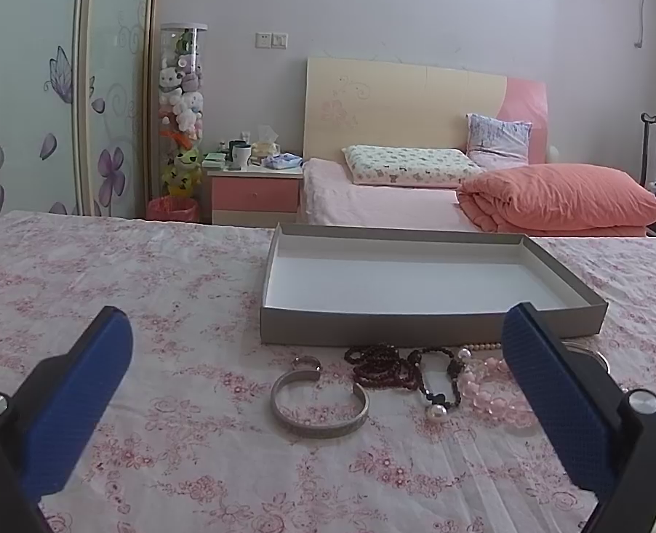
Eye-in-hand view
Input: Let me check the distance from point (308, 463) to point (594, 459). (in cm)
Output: 20.8
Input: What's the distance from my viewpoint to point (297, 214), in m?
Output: 2.164
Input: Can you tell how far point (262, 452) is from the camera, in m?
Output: 0.254
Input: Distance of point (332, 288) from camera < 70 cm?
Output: Yes.
